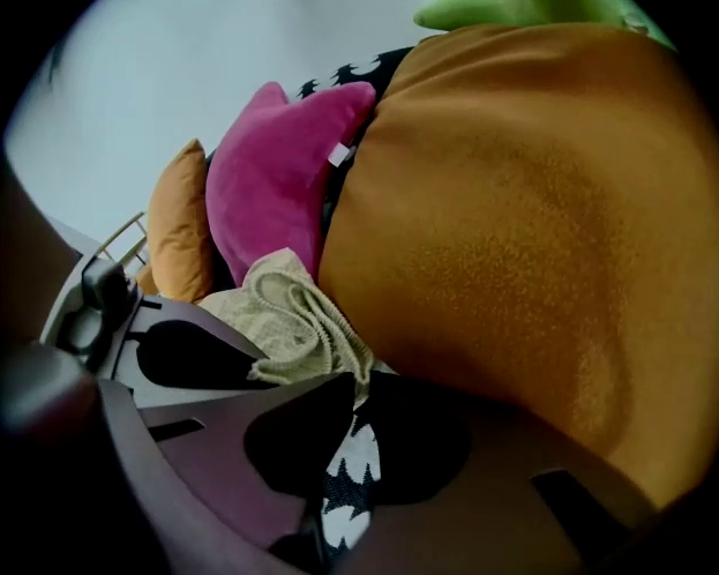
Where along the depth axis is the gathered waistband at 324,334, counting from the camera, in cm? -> 12.3 centimetres, roughly.
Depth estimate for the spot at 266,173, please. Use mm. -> 162 millimetres, roughly.
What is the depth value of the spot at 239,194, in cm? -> It's about 17.4 centimetres away.
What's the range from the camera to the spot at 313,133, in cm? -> Around 13.6 centimetres.
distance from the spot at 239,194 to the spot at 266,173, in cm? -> About 4.6 centimetres, straight-line.
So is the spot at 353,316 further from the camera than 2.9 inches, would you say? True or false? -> True.
